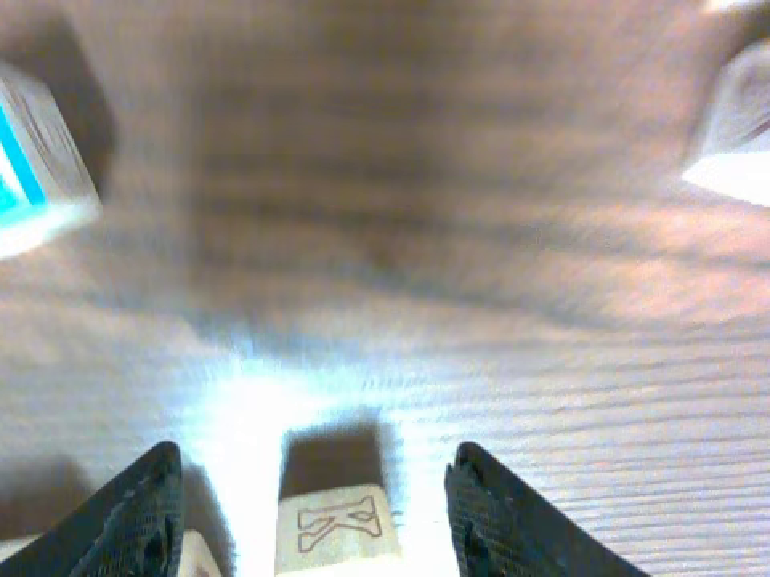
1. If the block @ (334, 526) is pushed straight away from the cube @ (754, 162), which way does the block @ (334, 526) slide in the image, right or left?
left
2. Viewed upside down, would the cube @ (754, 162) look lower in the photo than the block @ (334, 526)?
yes
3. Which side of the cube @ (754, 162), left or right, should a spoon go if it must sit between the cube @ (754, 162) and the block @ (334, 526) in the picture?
left
